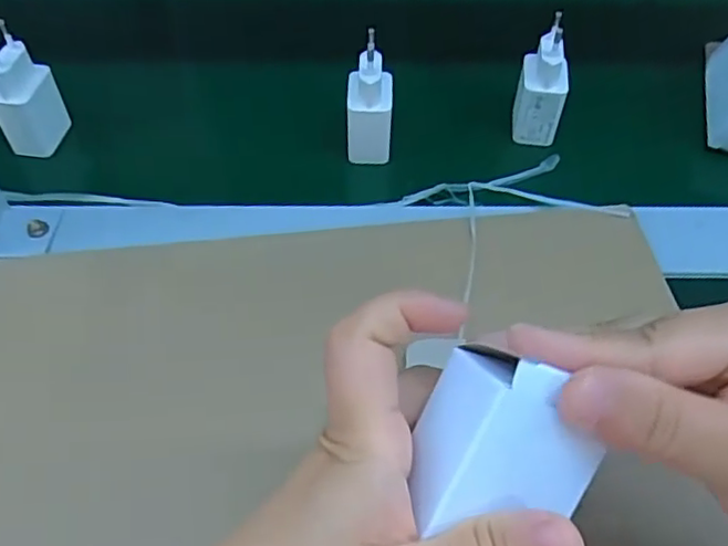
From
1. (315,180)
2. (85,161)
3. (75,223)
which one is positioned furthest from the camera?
(315,180)

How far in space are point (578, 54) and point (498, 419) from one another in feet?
2.358

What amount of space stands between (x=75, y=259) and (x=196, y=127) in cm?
52.2

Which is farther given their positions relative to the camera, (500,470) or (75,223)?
(75,223)

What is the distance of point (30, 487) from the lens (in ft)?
1.282

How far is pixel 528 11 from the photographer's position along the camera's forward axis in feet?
2.628

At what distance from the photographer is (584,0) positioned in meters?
0.769

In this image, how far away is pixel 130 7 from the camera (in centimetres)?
81.0

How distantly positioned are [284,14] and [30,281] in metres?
0.600

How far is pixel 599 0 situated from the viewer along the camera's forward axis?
76.1 cm

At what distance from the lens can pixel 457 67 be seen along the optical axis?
0.865m

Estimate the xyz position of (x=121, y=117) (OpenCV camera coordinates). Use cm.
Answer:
(-29.7, -19.0, 83.1)

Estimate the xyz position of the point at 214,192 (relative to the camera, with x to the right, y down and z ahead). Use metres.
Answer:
(-0.197, -0.106, 0.894)

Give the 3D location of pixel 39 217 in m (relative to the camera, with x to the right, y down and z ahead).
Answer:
(-0.186, -0.032, 0.389)

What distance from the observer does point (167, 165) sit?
2.845 ft

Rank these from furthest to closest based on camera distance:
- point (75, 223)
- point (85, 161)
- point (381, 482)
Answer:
point (85, 161) > point (75, 223) > point (381, 482)

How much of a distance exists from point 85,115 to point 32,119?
1.348 feet

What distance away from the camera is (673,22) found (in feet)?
2.424

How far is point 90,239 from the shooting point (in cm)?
39.3

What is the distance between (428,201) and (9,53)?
0.267 metres

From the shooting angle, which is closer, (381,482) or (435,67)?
(381,482)

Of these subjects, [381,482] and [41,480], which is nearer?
[381,482]

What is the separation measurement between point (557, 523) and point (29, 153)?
404mm
